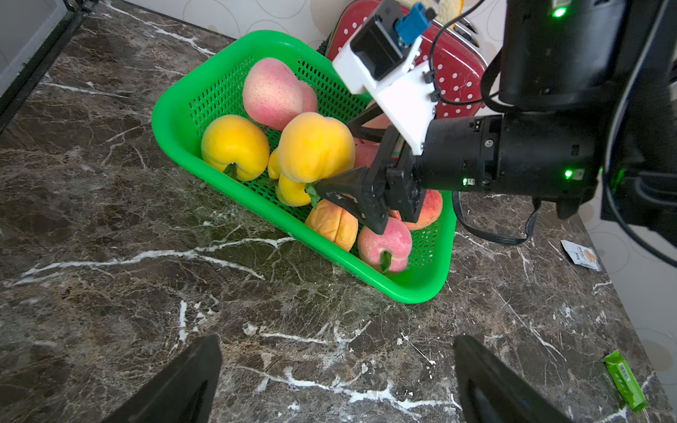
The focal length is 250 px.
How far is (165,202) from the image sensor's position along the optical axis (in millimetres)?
308

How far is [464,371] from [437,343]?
1.058ft

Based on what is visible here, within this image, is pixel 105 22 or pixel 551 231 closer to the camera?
pixel 105 22

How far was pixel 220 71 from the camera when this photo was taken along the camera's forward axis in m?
0.308

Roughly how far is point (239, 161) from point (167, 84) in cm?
20.3

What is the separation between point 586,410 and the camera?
16.43 inches

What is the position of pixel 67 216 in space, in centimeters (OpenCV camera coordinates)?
(-29.9, 0.5, 26.6)

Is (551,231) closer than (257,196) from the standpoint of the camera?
No

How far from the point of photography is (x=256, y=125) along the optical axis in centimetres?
31.6

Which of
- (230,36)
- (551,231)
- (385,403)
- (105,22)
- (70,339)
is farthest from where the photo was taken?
(551,231)

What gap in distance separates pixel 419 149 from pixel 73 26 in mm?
543

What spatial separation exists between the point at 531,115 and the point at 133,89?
481 mm

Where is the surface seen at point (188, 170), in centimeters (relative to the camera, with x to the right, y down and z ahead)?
(-14.7, -3.8, 23.9)

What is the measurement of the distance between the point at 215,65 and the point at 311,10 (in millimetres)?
272

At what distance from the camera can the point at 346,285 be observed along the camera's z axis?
1.155 feet

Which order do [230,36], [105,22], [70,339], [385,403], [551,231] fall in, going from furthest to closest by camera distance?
[551,231] > [230,36] > [105,22] > [385,403] > [70,339]

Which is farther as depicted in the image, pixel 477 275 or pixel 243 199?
pixel 477 275

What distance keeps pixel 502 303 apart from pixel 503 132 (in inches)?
15.22

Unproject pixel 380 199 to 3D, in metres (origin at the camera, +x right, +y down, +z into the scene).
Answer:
(0.035, -0.009, 0.204)

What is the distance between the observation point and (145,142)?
0.328 meters

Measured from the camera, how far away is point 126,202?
29.2 cm

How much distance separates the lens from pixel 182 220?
12.09 inches

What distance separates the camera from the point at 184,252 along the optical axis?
0.294 metres
